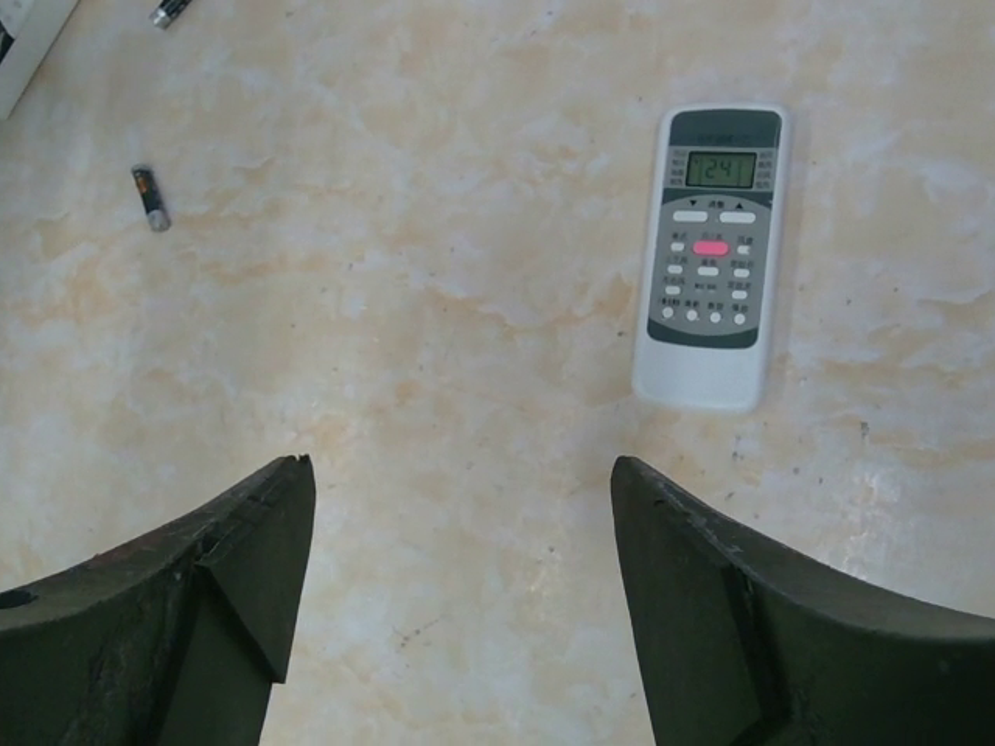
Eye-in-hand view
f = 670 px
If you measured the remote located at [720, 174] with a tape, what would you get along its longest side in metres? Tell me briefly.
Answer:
Roughly 0.131 m at its longest.
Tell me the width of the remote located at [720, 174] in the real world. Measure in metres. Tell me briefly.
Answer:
It's about 0.053 m across.
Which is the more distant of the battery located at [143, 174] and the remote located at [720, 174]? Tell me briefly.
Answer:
The battery is farther.
